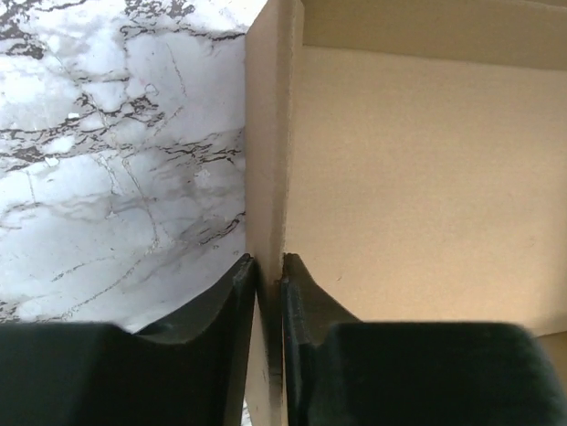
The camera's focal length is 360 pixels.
<question>Along the viewing direction, how far away is point column 242, row 188? Give it in millimetres. Number only.</question>
<answer>166</answer>
<question>Along the viewing direction, how far away is point column 417, row 55? Give it in millimetres. Number only.</question>
<answer>171</answer>
<question>Along the viewing direction, how far away is point column 350, row 48? Give it in millimetres. Number only.</question>
<answer>162</answer>
<question>Along the viewing direction, how far away is point column 20, row 155? Give it in millimetres. Number only.</question>
<answer>120</answer>
<question>Along the viewing direction, how far away is point column 382, row 58? Give it in millimetres. Number only.</question>
<answer>168</answer>
<question>Along the viewing direction, how far away is point column 379, row 314? Give it in millimetres. Number only.</question>
<answer>210</answer>
<question>What depth does the camera see point column 448, row 292 at? Give it in millimetres. Number only.</question>
<answer>224</answer>
<question>Report the point-to-point distance between point column 417, row 55 and point column 242, row 188. Give it in millimetres. Number only.</question>
<answer>106</answer>
